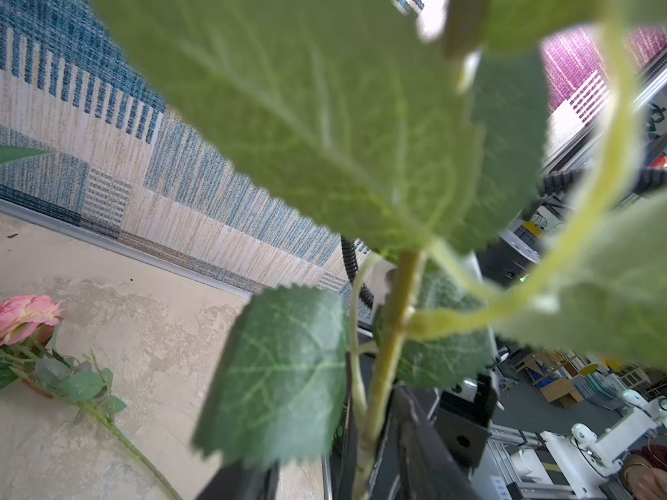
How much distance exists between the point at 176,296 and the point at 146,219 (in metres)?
0.169

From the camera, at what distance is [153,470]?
0.345 meters

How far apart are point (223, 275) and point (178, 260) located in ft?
0.326

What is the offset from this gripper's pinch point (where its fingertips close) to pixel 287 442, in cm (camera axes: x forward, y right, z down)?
(-3.4, -1.2, -0.9)

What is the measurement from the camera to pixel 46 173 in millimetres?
503

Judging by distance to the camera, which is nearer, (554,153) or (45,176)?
(45,176)

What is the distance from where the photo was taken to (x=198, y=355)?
1.562 feet

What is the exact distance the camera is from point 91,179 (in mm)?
518

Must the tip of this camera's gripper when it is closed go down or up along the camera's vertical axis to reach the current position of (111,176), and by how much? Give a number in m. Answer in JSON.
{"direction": "up", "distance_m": 0.175}

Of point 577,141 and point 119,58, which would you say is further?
point 577,141

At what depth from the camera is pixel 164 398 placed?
1.335 ft

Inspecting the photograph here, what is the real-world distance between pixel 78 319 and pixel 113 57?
0.365m

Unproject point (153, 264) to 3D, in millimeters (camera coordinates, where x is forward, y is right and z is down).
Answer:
(559, -352, 26)

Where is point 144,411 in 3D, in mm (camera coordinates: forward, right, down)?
(382, -250, 201)

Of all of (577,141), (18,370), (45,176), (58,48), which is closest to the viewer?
(18,370)

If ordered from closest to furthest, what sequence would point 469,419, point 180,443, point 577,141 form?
point 469,419, point 180,443, point 577,141

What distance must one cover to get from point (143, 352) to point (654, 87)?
0.998 m

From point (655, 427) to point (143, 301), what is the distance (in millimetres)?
1244

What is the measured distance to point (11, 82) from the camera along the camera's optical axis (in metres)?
0.424

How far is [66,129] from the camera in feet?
1.531

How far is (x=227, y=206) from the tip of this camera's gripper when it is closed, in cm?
53.9

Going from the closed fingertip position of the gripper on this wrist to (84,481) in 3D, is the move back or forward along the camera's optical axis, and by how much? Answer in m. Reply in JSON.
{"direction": "forward", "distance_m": 0.215}

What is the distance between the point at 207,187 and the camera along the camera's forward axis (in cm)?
54.5

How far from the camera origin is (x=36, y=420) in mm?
322

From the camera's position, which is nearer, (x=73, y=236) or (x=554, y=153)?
(x=73, y=236)

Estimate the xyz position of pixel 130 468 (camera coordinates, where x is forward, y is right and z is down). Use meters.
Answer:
(0.337, -0.236, 0.239)

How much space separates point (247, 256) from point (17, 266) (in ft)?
1.144
